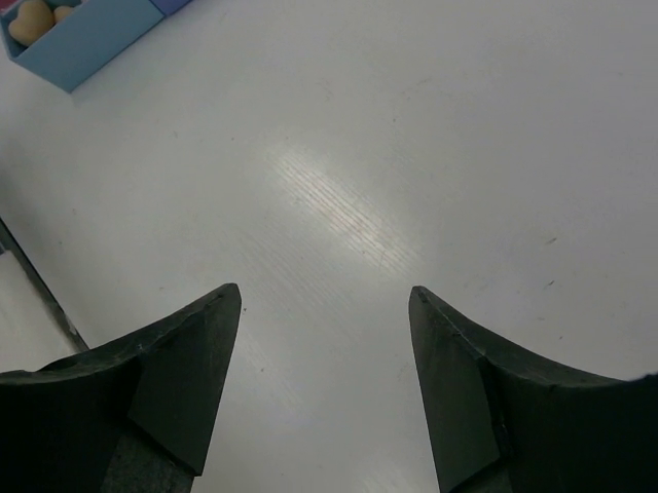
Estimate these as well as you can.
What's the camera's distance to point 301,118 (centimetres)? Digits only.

42.2

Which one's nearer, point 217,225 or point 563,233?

point 563,233

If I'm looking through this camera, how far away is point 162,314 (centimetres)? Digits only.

42.6

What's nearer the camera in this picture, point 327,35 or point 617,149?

point 617,149

